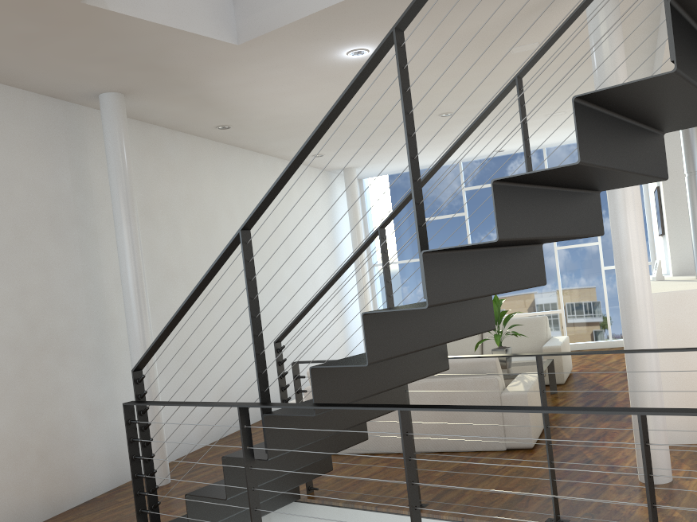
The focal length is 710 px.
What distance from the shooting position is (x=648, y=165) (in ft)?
7.56

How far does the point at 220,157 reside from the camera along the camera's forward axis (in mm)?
6010

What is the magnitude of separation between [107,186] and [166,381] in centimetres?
139

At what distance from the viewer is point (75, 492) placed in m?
4.03

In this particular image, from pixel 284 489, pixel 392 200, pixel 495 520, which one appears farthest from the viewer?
pixel 392 200

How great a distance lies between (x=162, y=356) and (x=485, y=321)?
111 inches

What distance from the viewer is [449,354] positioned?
6.90 m

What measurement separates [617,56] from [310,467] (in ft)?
7.92

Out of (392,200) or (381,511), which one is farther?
(392,200)

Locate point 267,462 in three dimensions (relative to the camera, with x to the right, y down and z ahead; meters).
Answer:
(-0.33, 0.82, 2.83)

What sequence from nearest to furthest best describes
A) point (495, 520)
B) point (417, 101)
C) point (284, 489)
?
point (495, 520)
point (284, 489)
point (417, 101)

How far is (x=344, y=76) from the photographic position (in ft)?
14.9

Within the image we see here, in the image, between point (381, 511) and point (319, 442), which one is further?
point (381, 511)

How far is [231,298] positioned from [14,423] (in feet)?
7.80

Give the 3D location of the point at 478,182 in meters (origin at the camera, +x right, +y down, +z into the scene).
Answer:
(1.59, -0.96, 8.66)

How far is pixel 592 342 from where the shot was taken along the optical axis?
8141 millimetres

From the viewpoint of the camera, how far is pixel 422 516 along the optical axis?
10.6 feet

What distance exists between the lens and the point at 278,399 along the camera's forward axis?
642 cm

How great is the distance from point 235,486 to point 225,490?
24cm

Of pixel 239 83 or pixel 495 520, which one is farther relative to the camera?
pixel 239 83

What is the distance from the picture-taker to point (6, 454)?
364 cm

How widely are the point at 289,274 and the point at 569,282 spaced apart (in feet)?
11.3

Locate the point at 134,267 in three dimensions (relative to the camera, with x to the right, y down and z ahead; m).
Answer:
(-1.30, 0.04, 4.29)
